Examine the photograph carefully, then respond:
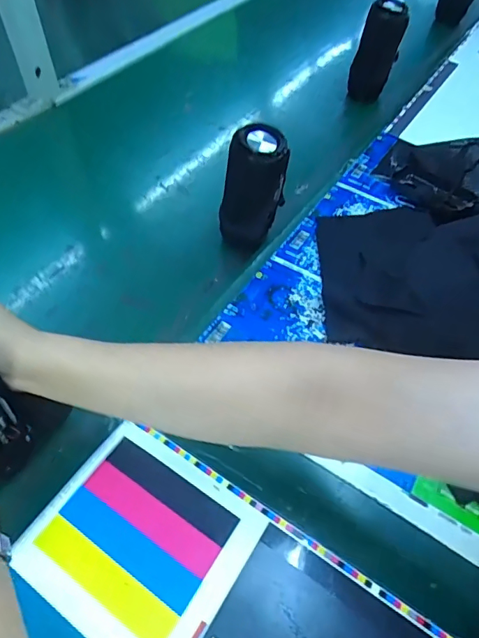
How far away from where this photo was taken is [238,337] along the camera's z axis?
19.65 inches

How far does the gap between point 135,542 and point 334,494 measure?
169 mm

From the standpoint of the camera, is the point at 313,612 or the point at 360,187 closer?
the point at 313,612

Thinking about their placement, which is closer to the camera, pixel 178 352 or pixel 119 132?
pixel 178 352

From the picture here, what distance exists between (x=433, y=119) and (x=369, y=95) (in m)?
0.210

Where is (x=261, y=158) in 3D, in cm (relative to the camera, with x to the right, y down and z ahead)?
(2.2, -16.6, 47.6)

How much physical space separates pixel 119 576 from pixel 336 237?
16.16 inches

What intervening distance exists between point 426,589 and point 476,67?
2.802ft

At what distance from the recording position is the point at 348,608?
1.156 feet

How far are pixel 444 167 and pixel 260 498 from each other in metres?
0.505

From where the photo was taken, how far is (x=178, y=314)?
21.27 inches

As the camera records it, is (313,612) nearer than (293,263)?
Yes

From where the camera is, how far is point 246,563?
0.366 meters

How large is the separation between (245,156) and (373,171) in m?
0.271

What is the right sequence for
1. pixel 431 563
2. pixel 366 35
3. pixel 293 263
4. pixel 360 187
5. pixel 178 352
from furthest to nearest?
pixel 366 35 > pixel 360 187 > pixel 293 263 > pixel 431 563 > pixel 178 352

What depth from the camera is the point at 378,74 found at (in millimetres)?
852

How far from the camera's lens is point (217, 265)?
58.7cm

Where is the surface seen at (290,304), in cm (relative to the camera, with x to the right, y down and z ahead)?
(5.7, -1.7, 52.5)

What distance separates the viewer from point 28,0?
63.1 cm

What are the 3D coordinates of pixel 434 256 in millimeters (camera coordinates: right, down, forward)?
(204, -66, 492)

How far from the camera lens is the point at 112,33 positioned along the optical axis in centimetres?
126.3

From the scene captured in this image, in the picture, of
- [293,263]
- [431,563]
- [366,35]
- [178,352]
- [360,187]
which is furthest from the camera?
[366,35]

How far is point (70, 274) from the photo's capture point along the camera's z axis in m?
0.562
